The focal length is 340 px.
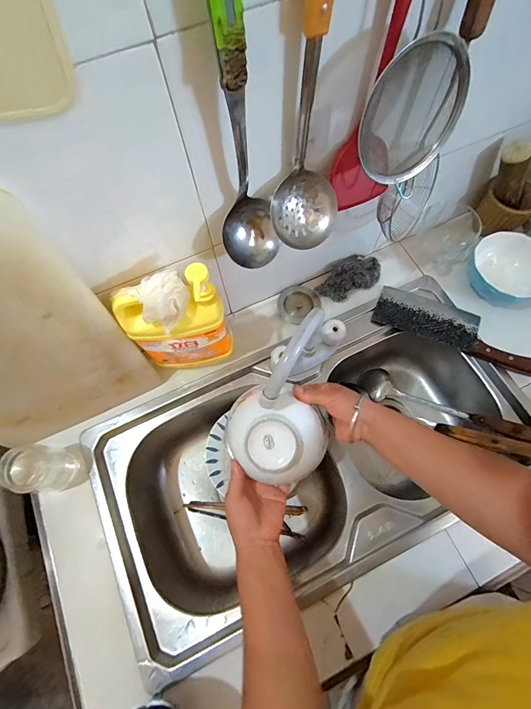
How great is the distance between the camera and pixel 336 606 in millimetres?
505

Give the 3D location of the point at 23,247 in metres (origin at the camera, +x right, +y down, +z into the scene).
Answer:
(-0.246, -0.108, 0.343)

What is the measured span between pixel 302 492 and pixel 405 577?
24.6 cm

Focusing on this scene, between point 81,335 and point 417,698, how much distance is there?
512mm

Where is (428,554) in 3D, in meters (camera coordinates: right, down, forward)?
(0.252, 0.310, 0.523)

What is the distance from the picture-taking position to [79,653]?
502mm

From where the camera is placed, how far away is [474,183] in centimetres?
64.7

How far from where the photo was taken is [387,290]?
68.1cm

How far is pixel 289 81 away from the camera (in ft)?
1.103

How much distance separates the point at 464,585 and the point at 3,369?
72.6cm

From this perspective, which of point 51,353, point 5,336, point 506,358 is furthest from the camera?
point 506,358

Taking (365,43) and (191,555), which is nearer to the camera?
(365,43)

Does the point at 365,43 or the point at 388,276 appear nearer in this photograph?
the point at 365,43

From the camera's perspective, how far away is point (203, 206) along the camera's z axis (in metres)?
0.426

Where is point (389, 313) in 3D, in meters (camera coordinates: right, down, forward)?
(0.241, -0.081, 0.658)

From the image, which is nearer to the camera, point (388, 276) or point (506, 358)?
point (506, 358)

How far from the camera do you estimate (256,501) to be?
18.35 inches

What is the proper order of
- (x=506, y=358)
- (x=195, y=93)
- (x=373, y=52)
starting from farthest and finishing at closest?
(x=506, y=358), (x=373, y=52), (x=195, y=93)

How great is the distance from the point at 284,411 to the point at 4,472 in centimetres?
42.9

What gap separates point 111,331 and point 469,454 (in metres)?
0.481

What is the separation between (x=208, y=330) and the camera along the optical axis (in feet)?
1.688

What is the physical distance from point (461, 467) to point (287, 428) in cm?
20.1

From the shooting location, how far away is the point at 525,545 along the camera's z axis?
0.331 meters
